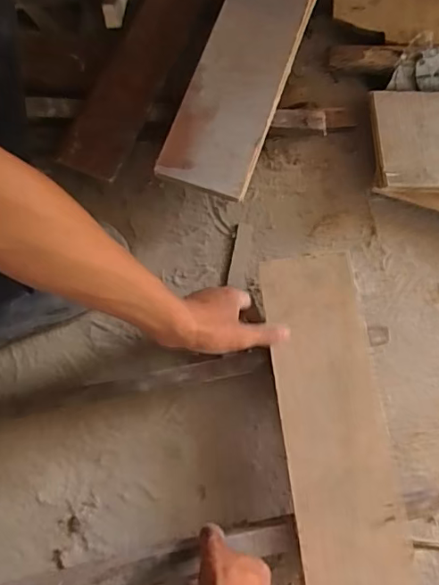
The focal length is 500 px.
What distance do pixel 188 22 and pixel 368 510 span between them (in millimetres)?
614

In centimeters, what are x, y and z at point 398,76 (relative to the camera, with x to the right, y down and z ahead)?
(25.4, -30.7, 64.7)

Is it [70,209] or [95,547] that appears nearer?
[70,209]

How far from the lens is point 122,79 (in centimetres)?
62.7

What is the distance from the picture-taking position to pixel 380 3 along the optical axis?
2.147 feet

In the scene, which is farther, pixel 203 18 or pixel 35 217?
pixel 203 18

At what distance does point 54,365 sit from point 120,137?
284mm

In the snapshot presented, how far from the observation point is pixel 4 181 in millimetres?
333

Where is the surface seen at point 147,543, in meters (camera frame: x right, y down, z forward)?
(-0.075, 0.260, 0.623)

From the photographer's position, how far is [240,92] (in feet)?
1.95

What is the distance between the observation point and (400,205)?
25.68 inches

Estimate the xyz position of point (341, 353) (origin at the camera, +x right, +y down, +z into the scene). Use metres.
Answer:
(0.136, 0.061, 0.575)

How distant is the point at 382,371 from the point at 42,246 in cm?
44.2

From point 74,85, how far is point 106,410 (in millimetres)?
412

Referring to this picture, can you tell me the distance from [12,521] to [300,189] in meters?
0.51

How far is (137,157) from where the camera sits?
654 millimetres

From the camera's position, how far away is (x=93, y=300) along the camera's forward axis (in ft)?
1.47

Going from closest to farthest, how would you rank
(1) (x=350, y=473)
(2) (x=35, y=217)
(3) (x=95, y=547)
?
(2) (x=35, y=217), (1) (x=350, y=473), (3) (x=95, y=547)

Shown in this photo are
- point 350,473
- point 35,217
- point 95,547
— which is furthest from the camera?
point 95,547

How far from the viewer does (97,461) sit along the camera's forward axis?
63.7 centimetres

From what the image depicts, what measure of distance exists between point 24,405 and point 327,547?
0.35 metres

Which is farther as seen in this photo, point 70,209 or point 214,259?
point 214,259

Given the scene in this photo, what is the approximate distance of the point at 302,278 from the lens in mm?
583
